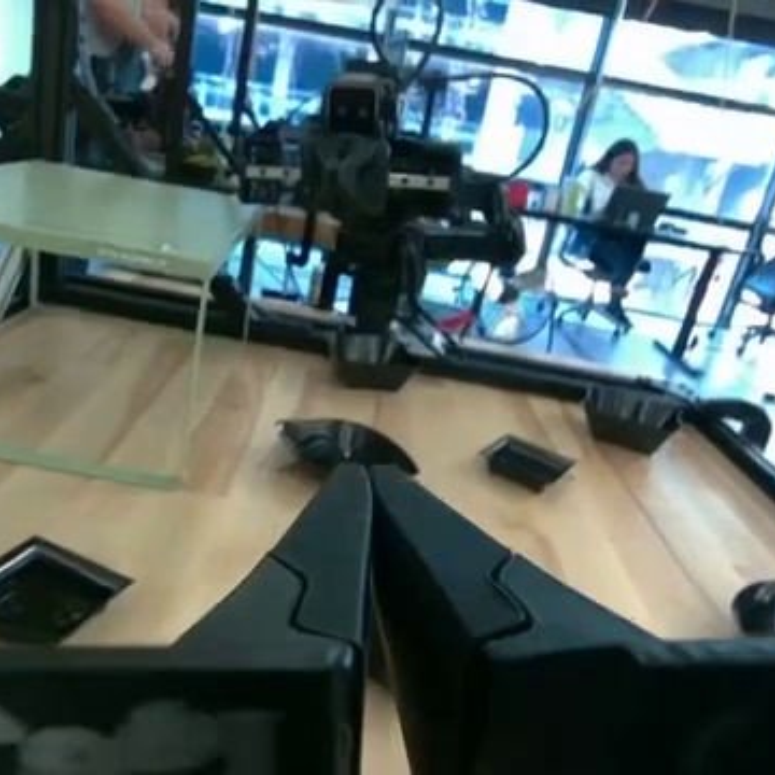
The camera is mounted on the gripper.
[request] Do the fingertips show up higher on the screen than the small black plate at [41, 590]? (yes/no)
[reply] Yes.
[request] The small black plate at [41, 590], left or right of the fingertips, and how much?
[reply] I'd say 5.5 inches to the left.
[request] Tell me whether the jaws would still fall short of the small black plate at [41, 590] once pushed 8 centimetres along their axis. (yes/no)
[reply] Yes.
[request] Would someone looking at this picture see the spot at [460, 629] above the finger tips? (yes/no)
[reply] No.
